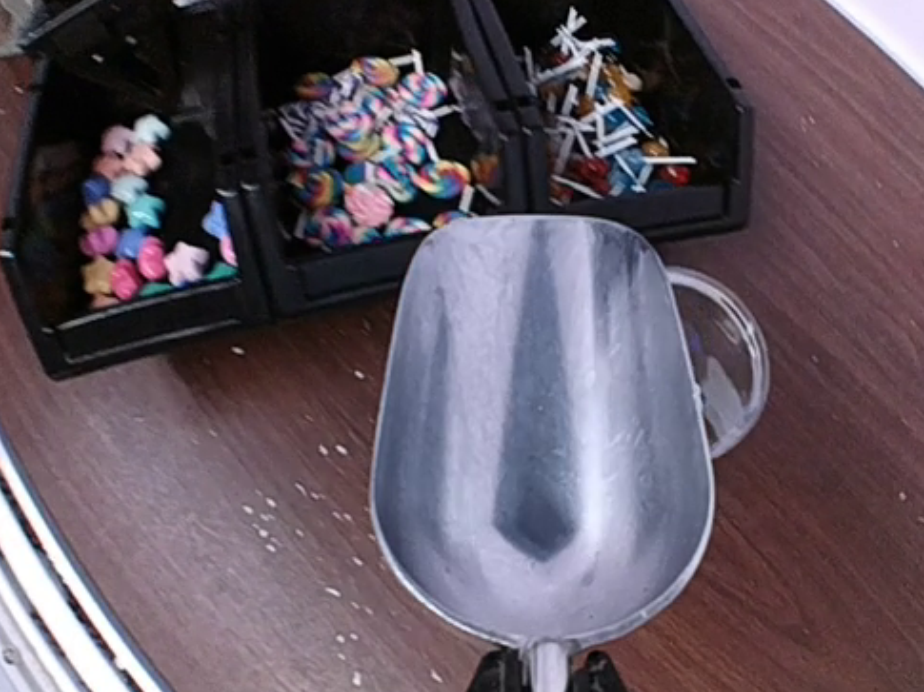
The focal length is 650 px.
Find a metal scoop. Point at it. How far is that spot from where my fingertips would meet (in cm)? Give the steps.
Where the fingertips would meet: at (547, 677), depth ≈ 9.2 cm
Metal scoop: at (542, 479), depth ≈ 11.6 cm
Ahead = object depth - fingertip depth = 11.6 - 9.2 = 2.4 cm
Right of the fingertips ≈ -0.1 cm
Down from the fingertips ≈ -2.8 cm
Distance = √(ahead² + right² + down²) = √(2.4² + (-0.1)² + (-2.8)²) = 3.7 cm
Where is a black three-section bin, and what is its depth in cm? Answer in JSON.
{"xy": [471, 12], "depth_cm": 30.8}
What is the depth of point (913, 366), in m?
0.383
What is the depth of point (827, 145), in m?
0.431
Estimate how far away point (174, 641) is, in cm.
28.1
